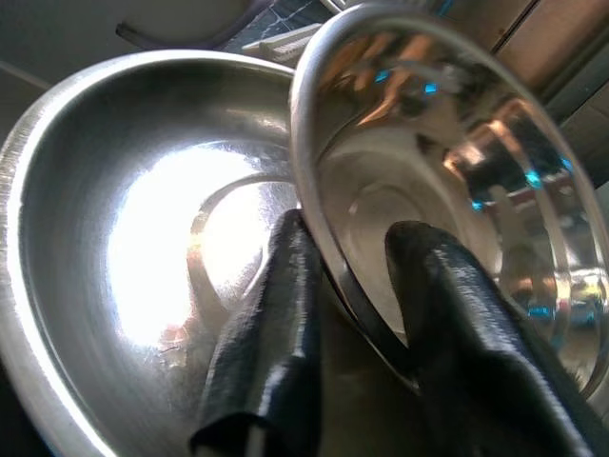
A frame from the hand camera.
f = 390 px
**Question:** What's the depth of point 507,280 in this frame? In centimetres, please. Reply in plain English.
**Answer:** The distance from the camera to point 507,280 is 15.9 cm.

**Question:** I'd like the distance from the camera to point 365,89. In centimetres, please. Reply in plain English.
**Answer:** The z-distance from the camera to point 365,89 is 13.5 cm.

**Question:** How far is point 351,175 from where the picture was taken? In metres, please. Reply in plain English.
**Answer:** The distance from the camera to point 351,175 is 0.145 m.

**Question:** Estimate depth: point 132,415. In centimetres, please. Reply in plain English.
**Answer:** The range from the camera to point 132,415 is 8.1 cm.

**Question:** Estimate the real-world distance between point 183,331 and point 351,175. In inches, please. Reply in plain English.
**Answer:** The estimated distance from point 351,175 to point 183,331 is 3.2 in.

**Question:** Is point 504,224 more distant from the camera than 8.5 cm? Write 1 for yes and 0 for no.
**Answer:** 1

